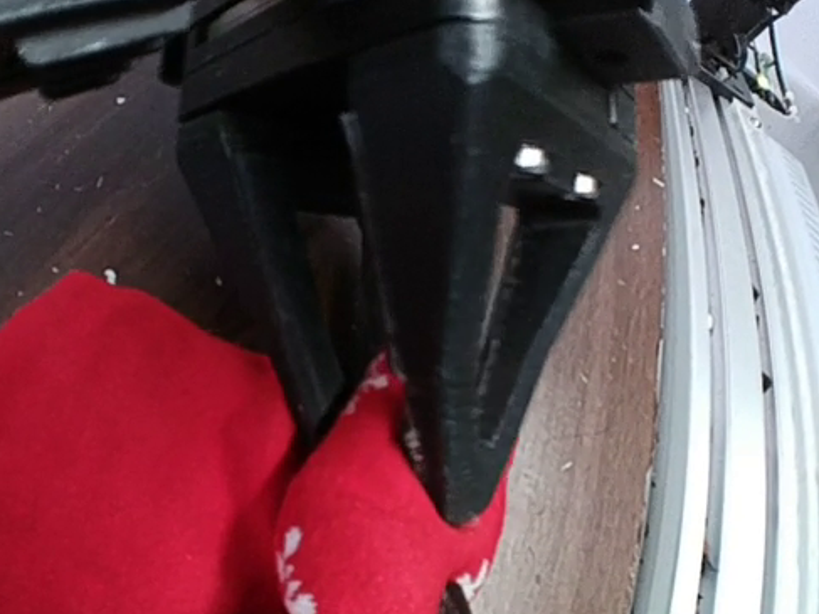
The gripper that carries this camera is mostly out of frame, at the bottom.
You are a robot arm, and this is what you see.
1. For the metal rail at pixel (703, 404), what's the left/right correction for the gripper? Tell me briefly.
10.6 cm right or so.
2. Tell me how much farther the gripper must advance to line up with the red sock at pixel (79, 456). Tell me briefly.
The red sock at pixel (79, 456): 1.2 cm.
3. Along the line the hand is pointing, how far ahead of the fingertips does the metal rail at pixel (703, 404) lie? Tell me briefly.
7.8 cm or so.
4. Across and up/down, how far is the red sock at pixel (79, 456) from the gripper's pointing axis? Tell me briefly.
The gripper should go 5.9 cm left and 2.2 cm up.
